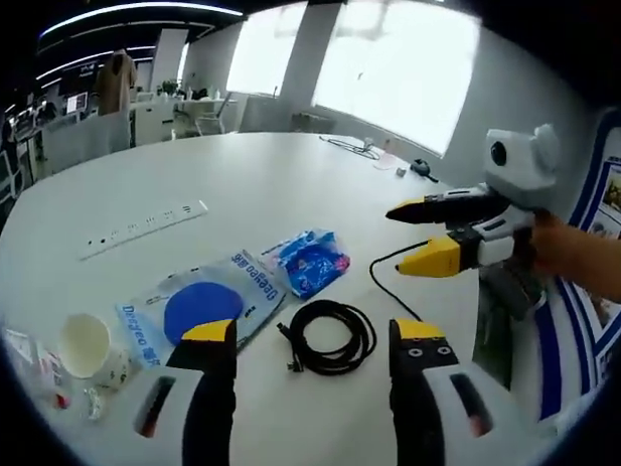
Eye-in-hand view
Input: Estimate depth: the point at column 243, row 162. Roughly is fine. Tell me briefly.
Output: The point at column 243, row 162 is at a depth of 65 cm.
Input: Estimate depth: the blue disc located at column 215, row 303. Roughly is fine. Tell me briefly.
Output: The blue disc located at column 215, row 303 is at a depth of 24 cm.
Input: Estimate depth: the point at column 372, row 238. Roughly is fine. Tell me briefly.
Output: The point at column 372, row 238 is at a depth of 47 cm.
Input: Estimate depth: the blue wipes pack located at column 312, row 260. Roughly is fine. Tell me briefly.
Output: The blue wipes pack located at column 312, row 260 is at a depth of 35 cm.
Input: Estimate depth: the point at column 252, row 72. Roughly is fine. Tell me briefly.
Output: The point at column 252, row 72 is at a depth of 294 cm.
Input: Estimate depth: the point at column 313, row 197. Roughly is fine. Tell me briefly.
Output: The point at column 313, row 197 is at a depth of 56 cm.
